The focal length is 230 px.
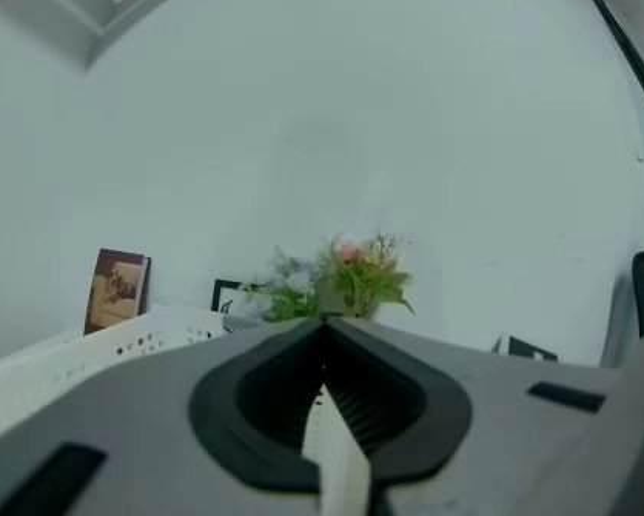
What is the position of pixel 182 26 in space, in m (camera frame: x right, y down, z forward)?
(-0.440, -0.677, 0.423)

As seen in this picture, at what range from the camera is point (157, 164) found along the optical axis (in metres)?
0.489

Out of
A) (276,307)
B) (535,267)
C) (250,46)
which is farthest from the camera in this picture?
(535,267)

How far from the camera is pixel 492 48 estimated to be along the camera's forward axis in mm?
422

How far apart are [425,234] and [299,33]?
62.0cm

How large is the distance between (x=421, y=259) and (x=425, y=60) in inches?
20.50

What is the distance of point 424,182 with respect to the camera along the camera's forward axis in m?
0.488

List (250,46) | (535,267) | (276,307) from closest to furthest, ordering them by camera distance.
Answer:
(276,307), (250,46), (535,267)

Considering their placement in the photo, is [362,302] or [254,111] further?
[254,111]

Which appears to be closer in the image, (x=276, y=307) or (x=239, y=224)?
(x=276, y=307)

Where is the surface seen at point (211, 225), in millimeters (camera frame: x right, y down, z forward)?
(-256, -68, 509)

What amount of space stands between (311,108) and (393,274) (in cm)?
41.1

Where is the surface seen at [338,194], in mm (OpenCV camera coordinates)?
(36, -138, 495)

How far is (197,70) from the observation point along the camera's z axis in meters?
0.450

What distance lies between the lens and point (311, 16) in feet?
1.384

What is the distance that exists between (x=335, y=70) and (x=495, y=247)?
600 mm

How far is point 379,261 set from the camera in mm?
408

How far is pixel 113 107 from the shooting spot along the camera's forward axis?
1.519ft

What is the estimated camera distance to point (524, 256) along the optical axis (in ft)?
1.668

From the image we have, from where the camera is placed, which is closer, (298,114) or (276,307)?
(276,307)

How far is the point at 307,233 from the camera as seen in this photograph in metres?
0.507

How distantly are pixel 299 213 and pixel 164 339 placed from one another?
1.137ft

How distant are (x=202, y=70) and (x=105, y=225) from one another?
0.513 metres
